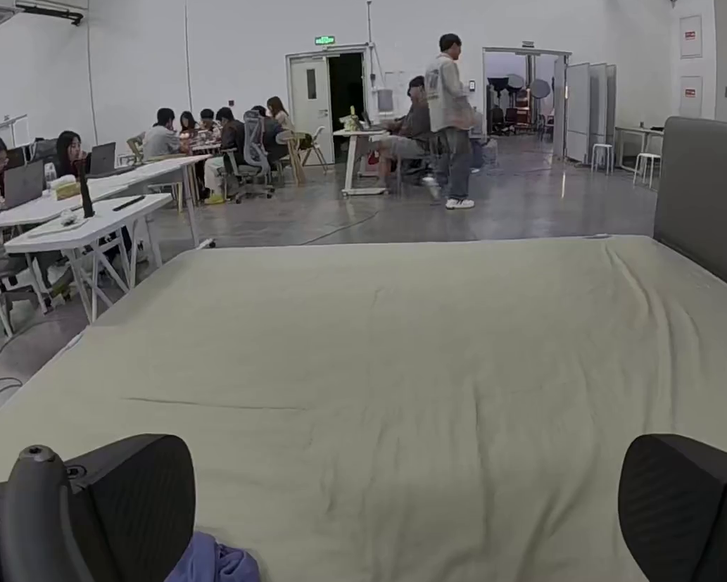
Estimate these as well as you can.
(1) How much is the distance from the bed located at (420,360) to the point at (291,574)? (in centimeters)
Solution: around 50.4 centimeters
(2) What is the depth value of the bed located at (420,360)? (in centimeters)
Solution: around 83.2 centimeters
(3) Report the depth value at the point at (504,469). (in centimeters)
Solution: around 55.0 centimeters
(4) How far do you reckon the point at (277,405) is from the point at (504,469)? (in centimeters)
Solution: around 41.7 centimeters
